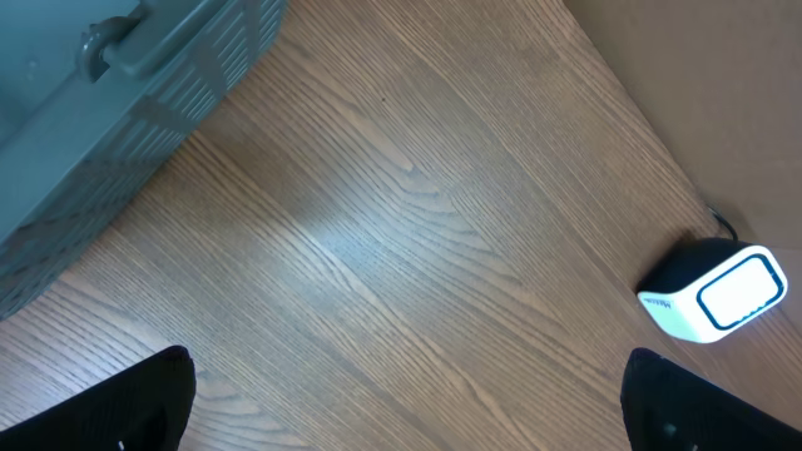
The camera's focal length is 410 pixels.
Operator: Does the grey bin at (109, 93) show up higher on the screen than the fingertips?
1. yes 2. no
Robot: 1
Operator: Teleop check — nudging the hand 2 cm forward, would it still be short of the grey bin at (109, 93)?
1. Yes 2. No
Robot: 1
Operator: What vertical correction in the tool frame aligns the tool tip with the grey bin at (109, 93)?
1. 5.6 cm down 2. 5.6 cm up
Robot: 2
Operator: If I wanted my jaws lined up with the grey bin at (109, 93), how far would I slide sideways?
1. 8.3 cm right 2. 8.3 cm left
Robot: 2
